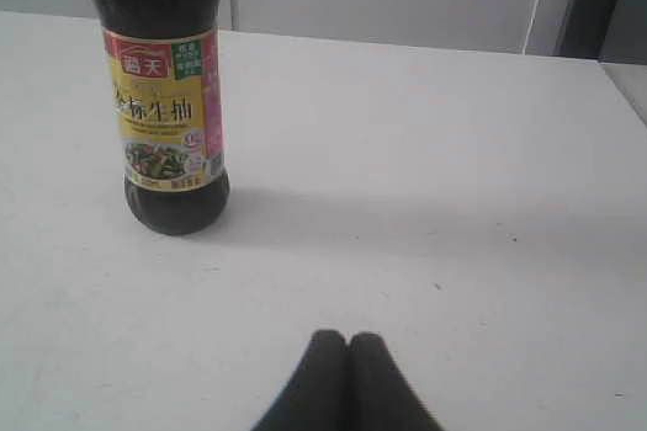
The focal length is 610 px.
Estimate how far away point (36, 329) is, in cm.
33.0
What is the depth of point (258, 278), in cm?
36.9
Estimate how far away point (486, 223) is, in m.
0.425
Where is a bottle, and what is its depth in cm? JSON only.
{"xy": [160, 95], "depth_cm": 33.3}
